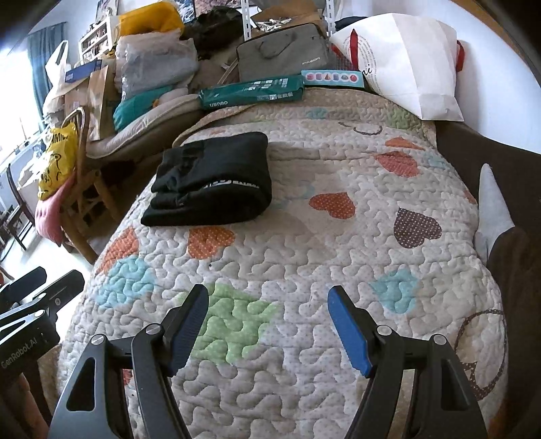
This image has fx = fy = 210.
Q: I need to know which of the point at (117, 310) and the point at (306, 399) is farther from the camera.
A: the point at (117, 310)
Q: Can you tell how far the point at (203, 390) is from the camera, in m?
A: About 0.125 m from the camera.
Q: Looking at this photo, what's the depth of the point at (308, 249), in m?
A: Roughly 0.227 m from the viewpoint.
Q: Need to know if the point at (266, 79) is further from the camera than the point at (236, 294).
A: Yes.
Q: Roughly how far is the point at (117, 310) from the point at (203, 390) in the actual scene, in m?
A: I get 0.135 m.
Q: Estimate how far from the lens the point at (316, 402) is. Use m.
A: About 0.112 m.
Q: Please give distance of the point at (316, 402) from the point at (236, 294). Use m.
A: Looks like 0.122 m.
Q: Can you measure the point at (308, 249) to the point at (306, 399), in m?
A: About 0.154 m.
